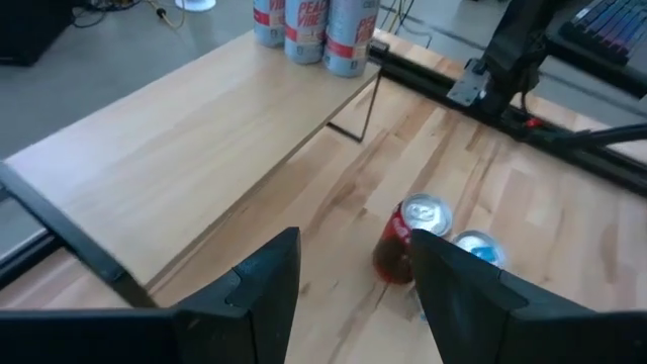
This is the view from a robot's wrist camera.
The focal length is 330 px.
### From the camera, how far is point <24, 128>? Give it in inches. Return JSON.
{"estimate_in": 62}

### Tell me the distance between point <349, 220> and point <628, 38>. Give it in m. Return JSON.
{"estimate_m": 0.80}

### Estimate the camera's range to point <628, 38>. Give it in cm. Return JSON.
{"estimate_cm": 74}

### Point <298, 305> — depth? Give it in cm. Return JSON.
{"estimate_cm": 39}

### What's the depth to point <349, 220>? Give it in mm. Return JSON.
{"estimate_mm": 473}

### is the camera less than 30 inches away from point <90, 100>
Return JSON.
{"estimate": false}

